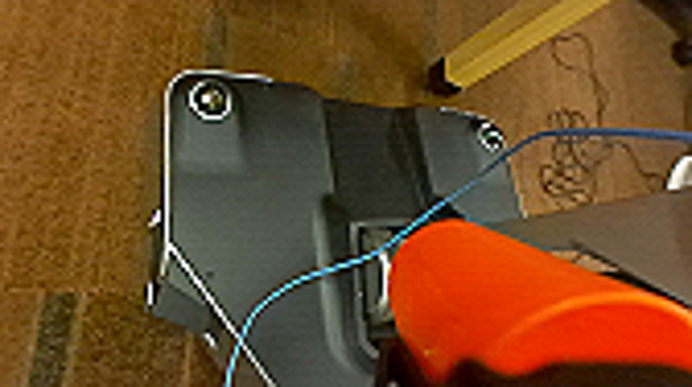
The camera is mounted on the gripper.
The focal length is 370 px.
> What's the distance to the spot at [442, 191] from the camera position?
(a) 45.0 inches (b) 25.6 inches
b
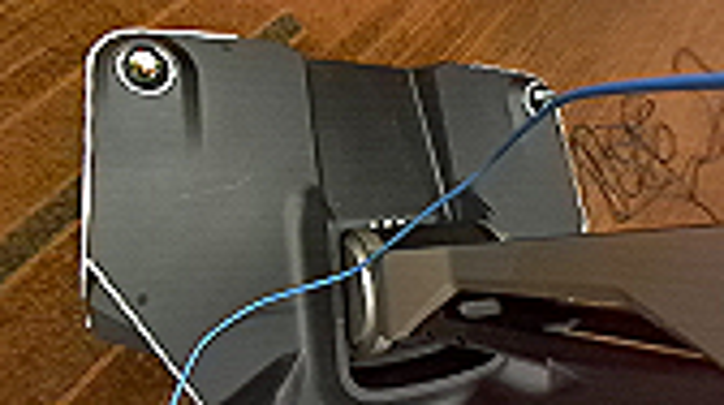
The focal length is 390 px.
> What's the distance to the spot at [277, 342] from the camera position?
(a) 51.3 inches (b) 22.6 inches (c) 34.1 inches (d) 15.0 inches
d
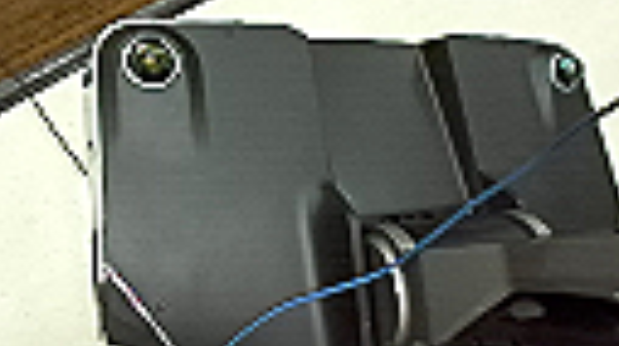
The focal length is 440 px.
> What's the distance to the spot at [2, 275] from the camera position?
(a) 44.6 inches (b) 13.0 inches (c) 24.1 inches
c
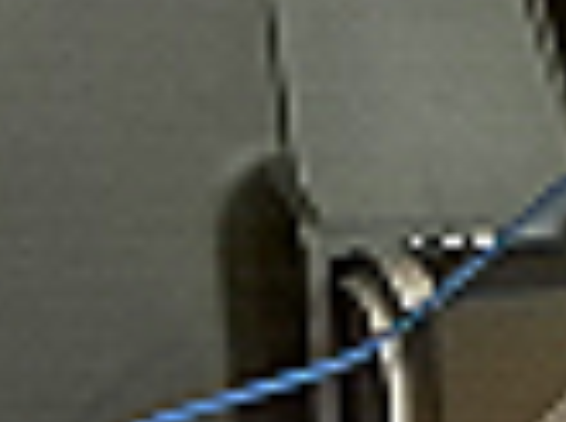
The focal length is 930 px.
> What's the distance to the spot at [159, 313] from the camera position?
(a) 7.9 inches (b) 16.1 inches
b
